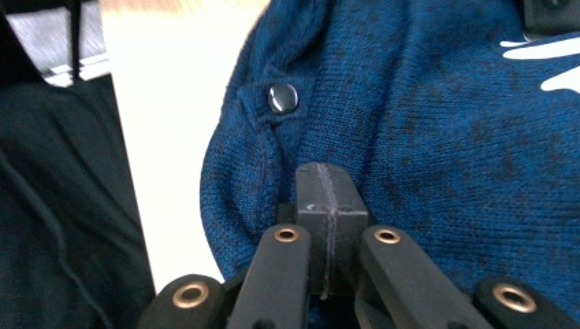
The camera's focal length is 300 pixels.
### I'd like the distance from the camera to the spot at pixel (x=530, y=50). (Unit: mm) Return JSON.
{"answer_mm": 158}

### What's the camera depth reading for the spot at pixel (x=222, y=147), in mm? Return JSON.
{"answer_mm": 129}

### Looking at this photo, is the spot at pixel (x=344, y=252) or the spot at pixel (x=214, y=14) farther from where the picture was taken? Return JSON.
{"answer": "spot at pixel (x=214, y=14)"}

### Work out how far the spot at pixel (x=509, y=180) is from the camera's viewpoint. (Unit: mm) Return JSON.
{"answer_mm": 104}

### For this image, determine the depth of the spot at pixel (x=56, y=114). (Unit: mm) Return JSON.
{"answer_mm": 250}

### The spot at pixel (x=344, y=252) to the spot at pixel (x=378, y=119), how far, in mm? Return JSON.
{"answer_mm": 71}

